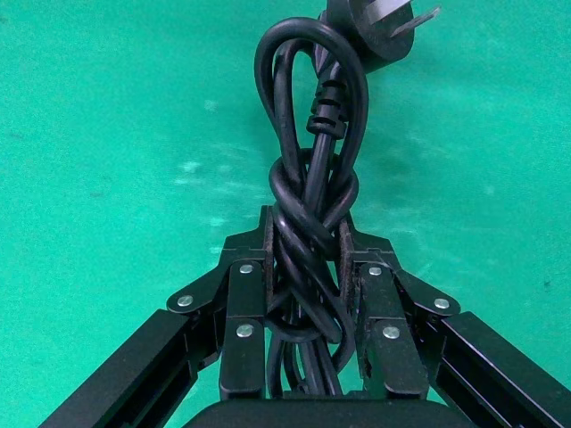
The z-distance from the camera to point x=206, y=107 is 18.9 centimetres.
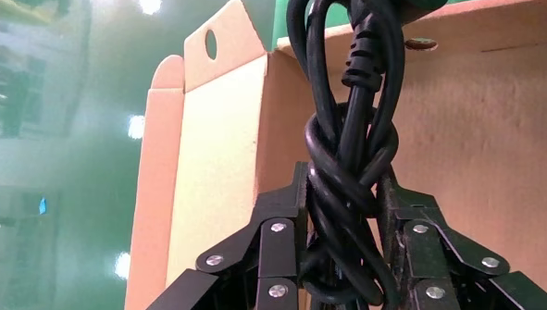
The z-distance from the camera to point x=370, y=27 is 13.6 centimetres.
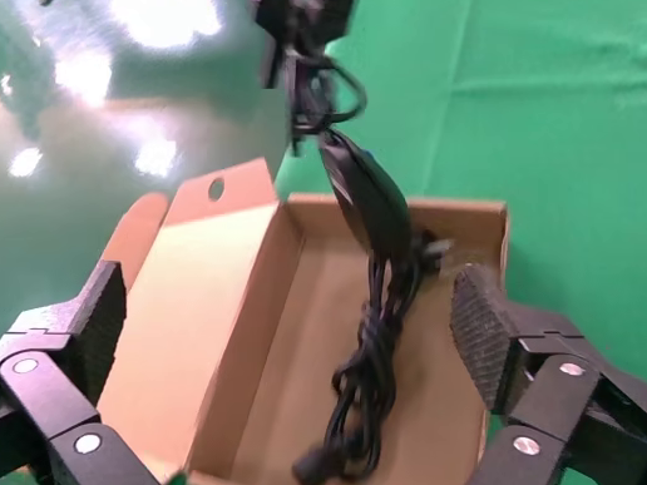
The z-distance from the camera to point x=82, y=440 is 8.5 centimetres.
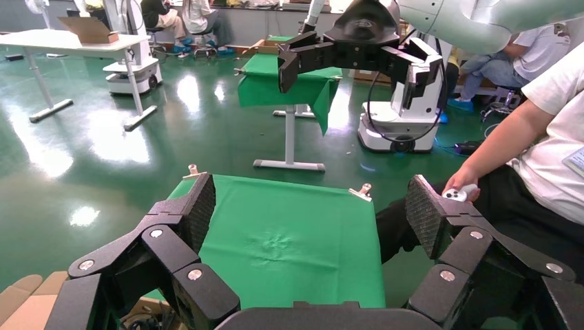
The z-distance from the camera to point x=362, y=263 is 70.0 centimetres.
